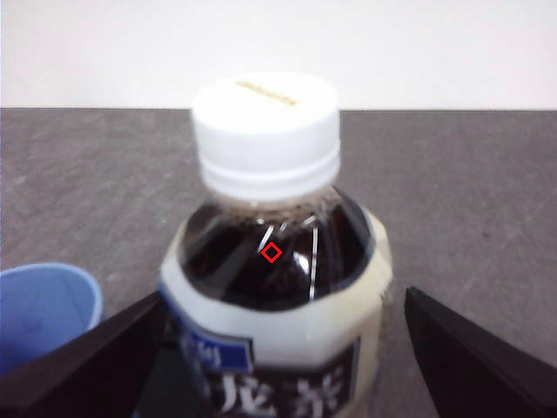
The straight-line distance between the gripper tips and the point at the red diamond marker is 4.4 centimetres.
